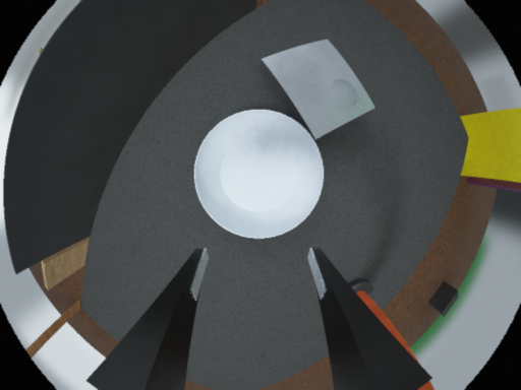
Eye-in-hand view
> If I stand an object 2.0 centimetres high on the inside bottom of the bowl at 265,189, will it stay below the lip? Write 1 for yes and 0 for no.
1
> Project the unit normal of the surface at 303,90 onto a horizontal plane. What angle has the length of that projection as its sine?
0°
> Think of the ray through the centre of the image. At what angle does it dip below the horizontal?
82°
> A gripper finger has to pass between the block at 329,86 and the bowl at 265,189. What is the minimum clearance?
0.6 centimetres
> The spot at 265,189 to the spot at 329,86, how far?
18.9 centimetres
